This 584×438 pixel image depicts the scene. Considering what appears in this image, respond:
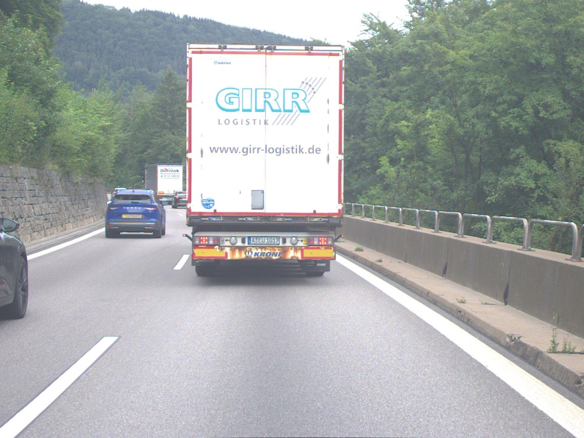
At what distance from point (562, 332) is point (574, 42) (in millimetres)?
26761

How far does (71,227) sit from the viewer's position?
44011 millimetres

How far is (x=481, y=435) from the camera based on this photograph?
8.03 meters

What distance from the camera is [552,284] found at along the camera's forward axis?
13861 mm

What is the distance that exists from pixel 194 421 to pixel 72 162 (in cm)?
4133

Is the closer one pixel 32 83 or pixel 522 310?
pixel 522 310

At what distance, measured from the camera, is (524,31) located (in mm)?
40321

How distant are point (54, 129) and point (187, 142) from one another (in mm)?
23250

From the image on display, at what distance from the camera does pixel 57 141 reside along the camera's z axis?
4383 cm

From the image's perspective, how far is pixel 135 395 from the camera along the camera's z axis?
971 cm

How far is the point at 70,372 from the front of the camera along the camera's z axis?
423 inches

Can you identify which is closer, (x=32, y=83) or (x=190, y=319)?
(x=190, y=319)

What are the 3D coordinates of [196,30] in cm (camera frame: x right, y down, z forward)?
(-149, -291, 1947)

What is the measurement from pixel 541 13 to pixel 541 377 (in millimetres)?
28365

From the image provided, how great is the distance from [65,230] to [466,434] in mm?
34974

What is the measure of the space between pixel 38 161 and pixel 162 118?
2169cm

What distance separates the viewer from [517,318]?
14521 millimetres

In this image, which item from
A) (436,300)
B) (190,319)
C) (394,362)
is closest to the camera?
(394,362)

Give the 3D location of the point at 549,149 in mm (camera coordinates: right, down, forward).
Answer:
(8828, -2380, 42696)

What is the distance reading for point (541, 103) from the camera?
3838cm

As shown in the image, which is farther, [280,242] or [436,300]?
[280,242]

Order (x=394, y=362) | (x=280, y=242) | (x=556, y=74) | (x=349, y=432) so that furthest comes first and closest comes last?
(x=556, y=74) > (x=280, y=242) > (x=394, y=362) > (x=349, y=432)

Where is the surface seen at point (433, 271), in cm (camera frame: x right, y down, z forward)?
(264, 97, 2321)
